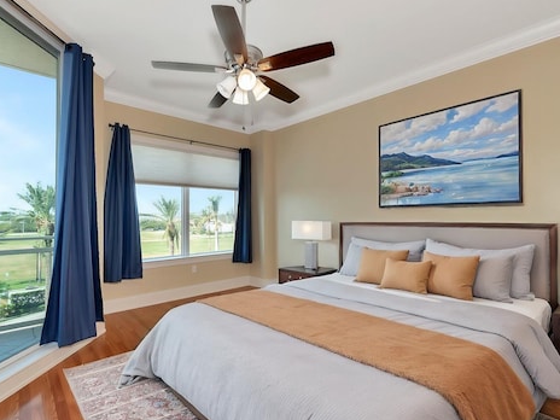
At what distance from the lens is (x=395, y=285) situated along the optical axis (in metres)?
2.94

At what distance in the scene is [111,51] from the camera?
122 inches

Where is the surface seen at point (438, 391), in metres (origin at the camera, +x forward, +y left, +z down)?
(1.28, -0.61, 0.71)

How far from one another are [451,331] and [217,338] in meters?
1.38

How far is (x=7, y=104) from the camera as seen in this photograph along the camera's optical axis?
238 cm

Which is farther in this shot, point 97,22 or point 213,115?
point 213,115

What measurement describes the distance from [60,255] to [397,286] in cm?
298

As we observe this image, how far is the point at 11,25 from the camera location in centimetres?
234

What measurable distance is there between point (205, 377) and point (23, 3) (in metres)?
3.08

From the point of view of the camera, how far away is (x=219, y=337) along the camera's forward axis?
5.98 ft

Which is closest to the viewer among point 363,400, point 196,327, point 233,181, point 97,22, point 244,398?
point 363,400

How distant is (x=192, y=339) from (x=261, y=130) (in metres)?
4.14

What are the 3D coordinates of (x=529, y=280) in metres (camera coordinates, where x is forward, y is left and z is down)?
(2.83, -2.06, 0.59)

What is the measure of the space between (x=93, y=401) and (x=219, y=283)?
3156mm

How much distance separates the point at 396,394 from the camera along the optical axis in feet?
4.09

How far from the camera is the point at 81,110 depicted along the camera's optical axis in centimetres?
280

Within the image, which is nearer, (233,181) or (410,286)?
(410,286)

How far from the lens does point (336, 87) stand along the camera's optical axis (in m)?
4.04

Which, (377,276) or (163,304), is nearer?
(377,276)

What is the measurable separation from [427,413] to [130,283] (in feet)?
12.8

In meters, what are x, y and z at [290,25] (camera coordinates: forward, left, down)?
(2.77, -0.07, -1.58)

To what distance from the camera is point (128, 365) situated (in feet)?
7.56

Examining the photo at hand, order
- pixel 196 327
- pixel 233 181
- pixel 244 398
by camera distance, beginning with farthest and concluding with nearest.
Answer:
pixel 233 181 > pixel 196 327 > pixel 244 398
